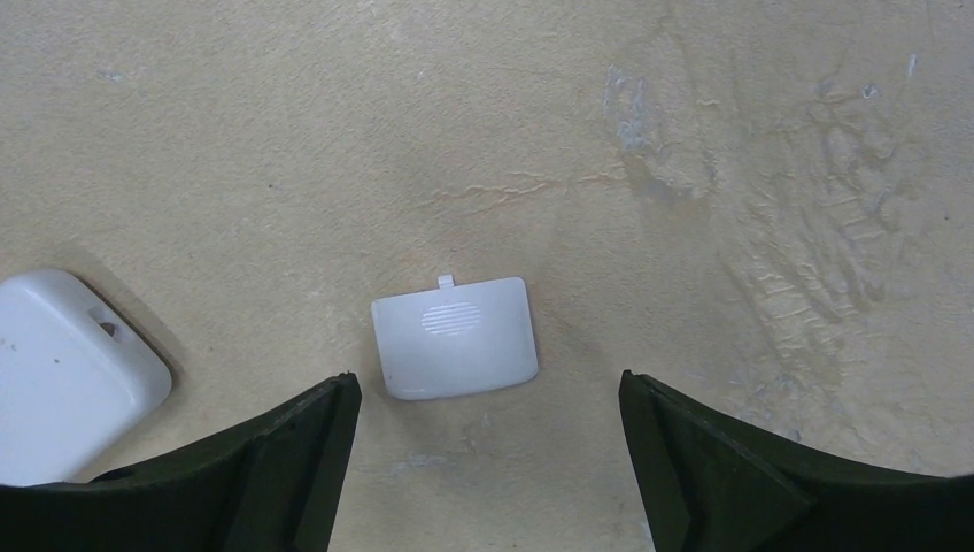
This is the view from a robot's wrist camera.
For the small white battery cover seen at (x=455, y=336), the width is 0.048 m.
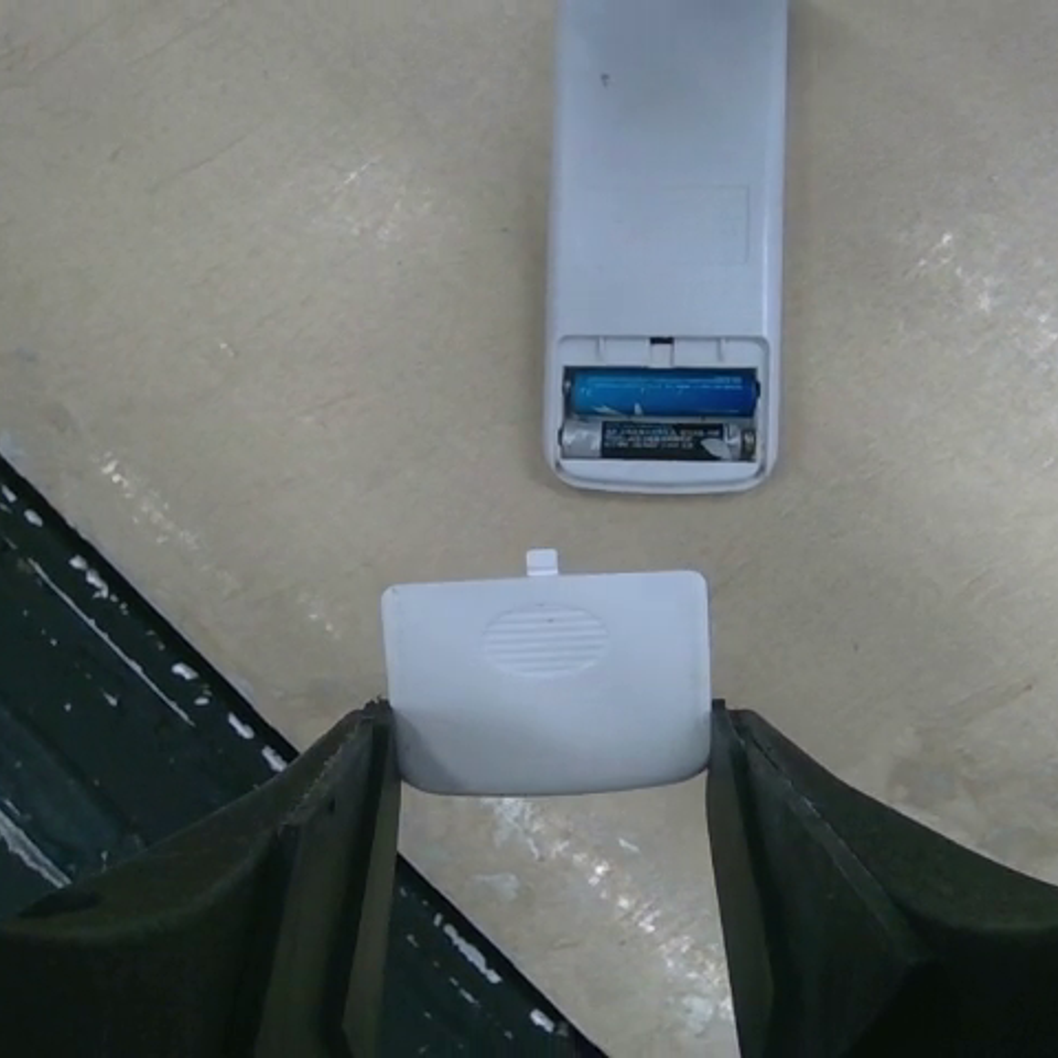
For the battery cover seen at (x=543, y=662), the width is 0.047 m.
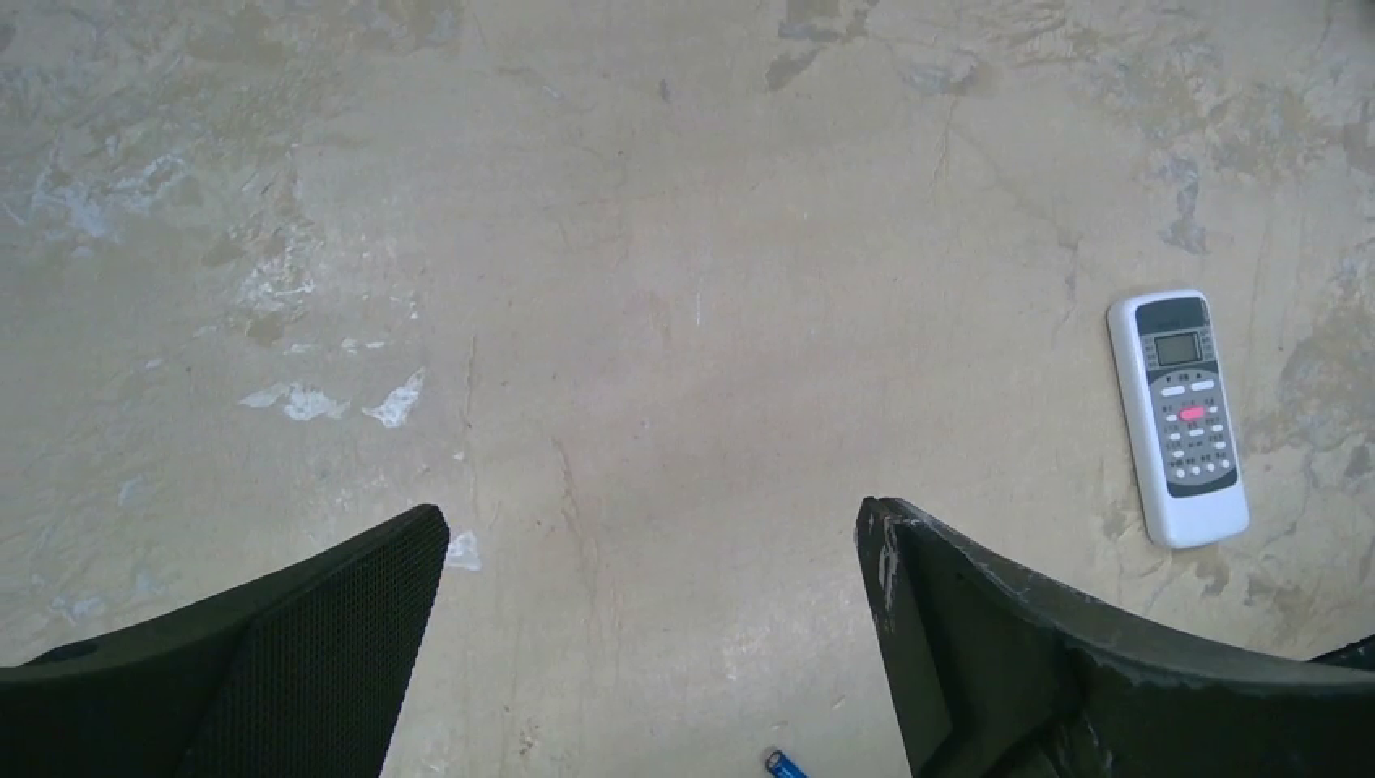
For the white remote control, the width is 0.054 m.
